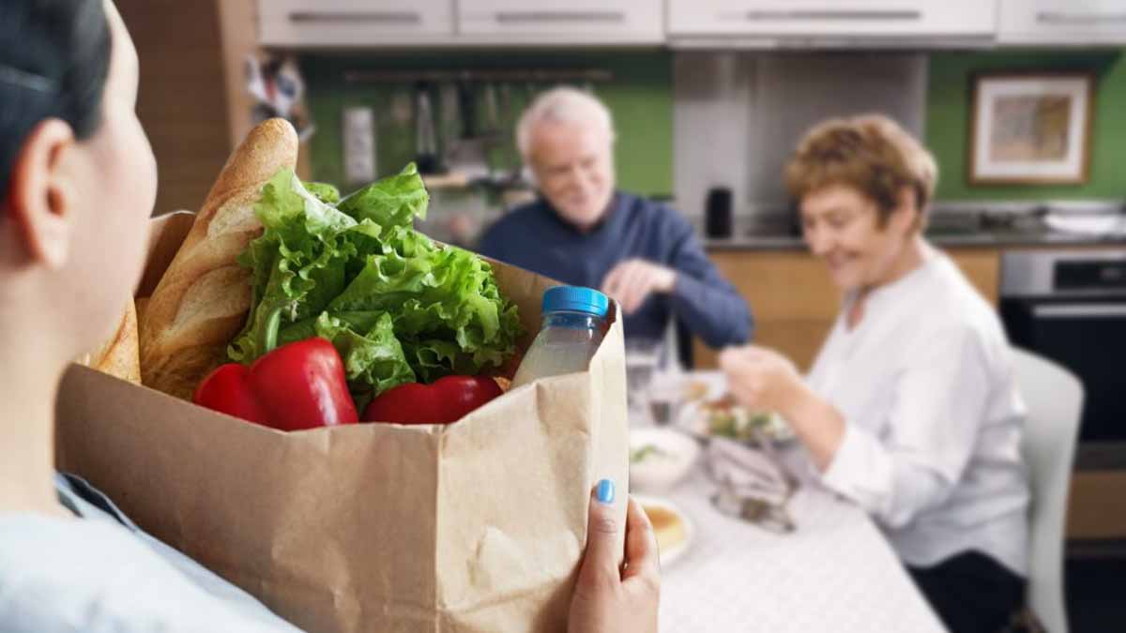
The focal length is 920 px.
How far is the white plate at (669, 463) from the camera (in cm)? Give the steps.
Endpoints: (629, 457), (699, 457)
Physical span ≈ 11.0 cm
Apparent span = 699 − 629 = 70 px
Distance = focal length × physical span / apparent span = 920 × 11.0 / 70 = 144.6 cm
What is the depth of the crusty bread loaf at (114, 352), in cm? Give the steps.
Endpoints: (133, 301), (133, 384)
Physical span ≈ 4.7 cm
Apparent span = 384 − 301 = 83 px
Distance = focal length × physical span / apparent span = 920 × 4.7 / 83 = 52.1 cm
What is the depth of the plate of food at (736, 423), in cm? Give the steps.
Endpoints: (679, 414), (793, 433)
Physical span ≈ 20.3 cm
Apparent span = √((793 − 679)² + (433 − 414)²) = 116 px
Distance = focal length × physical span / apparent span = 920 × 20.3 / 116 = 161.0 cm
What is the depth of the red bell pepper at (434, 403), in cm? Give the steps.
Endpoints: (364, 415), (502, 390)
Physical span ≈ 8.1 cm
Apparent span = √((502 − 364)² + (415 − 390)²) = 140 px
Distance = focal length × physical span / apparent span = 920 × 8.1 / 140 = 53.2 cm
